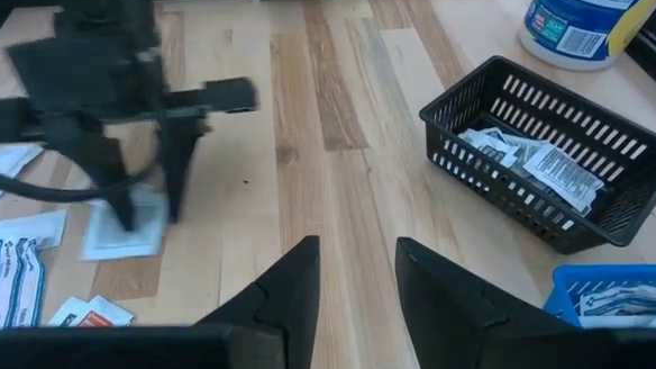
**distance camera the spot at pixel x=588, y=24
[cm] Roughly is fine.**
35 centimeters

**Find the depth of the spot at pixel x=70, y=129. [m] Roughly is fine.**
0.21 meters

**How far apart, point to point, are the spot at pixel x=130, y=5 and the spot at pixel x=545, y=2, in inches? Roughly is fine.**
15 inches

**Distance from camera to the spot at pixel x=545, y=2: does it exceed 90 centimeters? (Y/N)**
N

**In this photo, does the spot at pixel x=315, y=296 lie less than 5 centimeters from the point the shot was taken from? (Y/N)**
N

